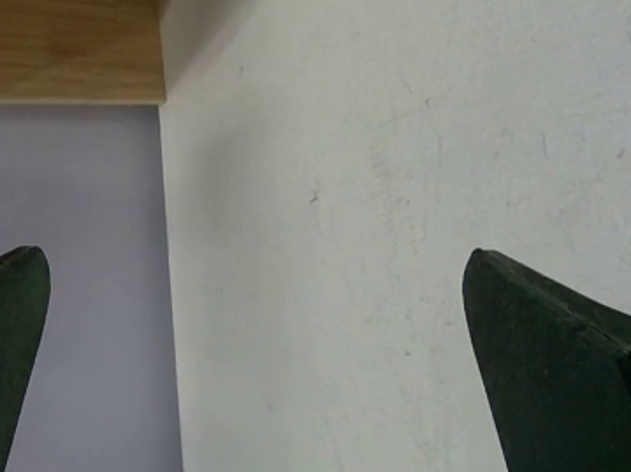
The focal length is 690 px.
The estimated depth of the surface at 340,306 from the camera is 0.44 m.
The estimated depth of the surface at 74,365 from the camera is 0.80 m.
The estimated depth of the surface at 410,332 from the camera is 0.37 m.
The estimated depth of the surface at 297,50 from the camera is 0.47 m.
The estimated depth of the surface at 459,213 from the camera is 0.33 m.
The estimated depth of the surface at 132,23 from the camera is 0.79 m.
